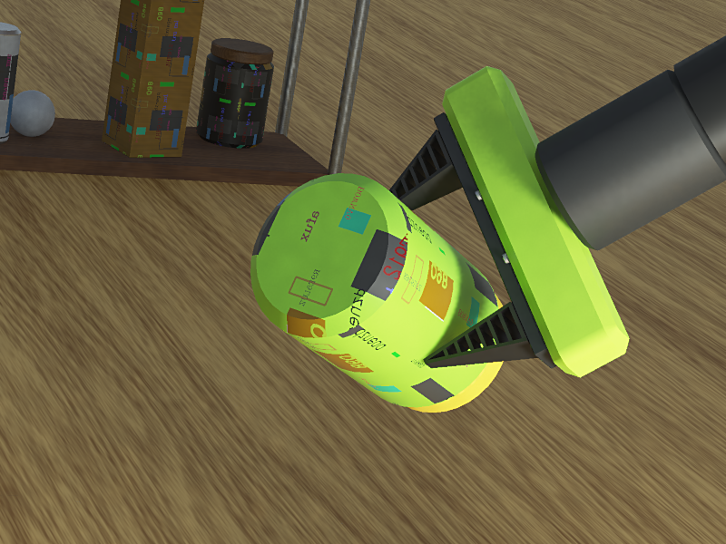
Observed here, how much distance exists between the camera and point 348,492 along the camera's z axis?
65.39 inches

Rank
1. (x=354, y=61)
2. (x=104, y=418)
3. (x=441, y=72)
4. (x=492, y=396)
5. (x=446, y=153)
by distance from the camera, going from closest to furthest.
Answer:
(x=446, y=153) < (x=104, y=418) < (x=492, y=396) < (x=354, y=61) < (x=441, y=72)

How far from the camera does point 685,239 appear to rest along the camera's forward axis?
259.9cm

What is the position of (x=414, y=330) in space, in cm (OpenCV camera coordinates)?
(2.2, 2.5, 88.9)

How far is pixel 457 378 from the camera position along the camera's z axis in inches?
36.82

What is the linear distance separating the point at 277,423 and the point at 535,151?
905 mm

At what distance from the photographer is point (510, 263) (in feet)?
2.947

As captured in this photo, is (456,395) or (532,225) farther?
(456,395)

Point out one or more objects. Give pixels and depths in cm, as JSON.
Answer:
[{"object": "jar", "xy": [371, 290], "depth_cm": 86.1}]

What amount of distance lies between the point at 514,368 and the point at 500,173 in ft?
3.669

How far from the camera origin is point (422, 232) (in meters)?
0.888

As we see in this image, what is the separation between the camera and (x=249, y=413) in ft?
5.866

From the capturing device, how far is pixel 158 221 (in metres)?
2.291

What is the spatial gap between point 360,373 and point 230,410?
0.886m

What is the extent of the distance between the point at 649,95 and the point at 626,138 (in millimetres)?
21

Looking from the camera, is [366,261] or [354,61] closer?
[366,261]

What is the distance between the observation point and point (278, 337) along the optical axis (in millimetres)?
1989

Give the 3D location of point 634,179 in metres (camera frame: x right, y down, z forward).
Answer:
(0.113, -0.038, 0.875)
